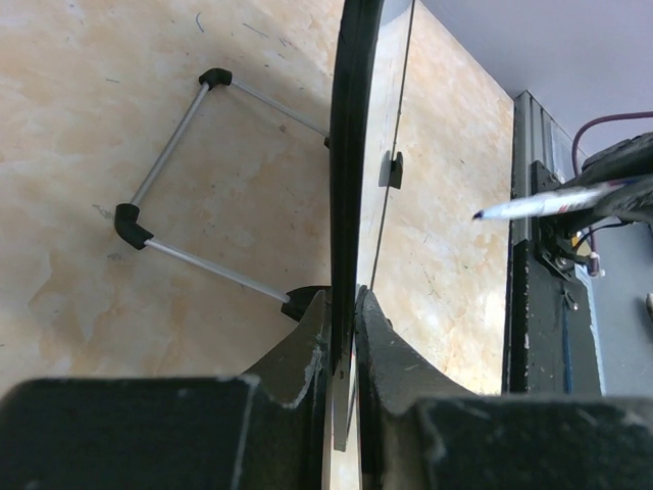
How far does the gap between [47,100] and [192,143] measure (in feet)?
0.258

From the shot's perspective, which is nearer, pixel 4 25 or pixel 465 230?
pixel 4 25

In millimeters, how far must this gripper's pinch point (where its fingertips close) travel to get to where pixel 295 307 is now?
122

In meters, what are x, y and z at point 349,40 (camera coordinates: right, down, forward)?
(0.004, -0.036, 0.078)

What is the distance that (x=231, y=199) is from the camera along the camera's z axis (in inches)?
11.05

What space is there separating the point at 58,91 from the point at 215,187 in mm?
97

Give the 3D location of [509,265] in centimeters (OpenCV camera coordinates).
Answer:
(19.5, 2.2, 46.0)

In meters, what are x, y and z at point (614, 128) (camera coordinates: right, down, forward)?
(0.507, -0.205, 0.748)

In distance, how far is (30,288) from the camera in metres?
0.196

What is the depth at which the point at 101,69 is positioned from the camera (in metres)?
0.267

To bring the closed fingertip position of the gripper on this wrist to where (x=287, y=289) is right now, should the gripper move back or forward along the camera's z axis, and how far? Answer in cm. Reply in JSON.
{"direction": "forward", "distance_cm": 12.7}

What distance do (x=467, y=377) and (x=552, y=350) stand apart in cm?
14.1

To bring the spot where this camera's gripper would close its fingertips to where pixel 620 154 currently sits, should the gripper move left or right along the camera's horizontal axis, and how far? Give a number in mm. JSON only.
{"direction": "right", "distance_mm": 131}

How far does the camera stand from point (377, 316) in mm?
121

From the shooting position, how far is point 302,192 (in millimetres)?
322

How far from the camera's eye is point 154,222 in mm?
244

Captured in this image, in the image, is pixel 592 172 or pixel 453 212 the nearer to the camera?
pixel 592 172

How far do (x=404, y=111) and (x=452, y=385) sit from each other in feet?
1.413

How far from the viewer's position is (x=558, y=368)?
41.7 centimetres

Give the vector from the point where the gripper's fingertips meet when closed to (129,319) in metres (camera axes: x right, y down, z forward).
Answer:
(-0.100, 0.016, 0.065)

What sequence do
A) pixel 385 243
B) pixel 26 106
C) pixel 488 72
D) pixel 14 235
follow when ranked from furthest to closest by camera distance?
pixel 488 72 → pixel 385 243 → pixel 26 106 → pixel 14 235

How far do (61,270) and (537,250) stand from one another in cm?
46.2

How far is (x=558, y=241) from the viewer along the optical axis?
0.524m

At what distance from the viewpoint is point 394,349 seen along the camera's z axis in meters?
0.098

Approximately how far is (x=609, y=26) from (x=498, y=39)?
163 mm

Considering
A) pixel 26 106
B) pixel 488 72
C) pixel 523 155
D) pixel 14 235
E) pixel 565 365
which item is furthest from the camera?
pixel 488 72

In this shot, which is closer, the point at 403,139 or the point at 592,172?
the point at 592,172
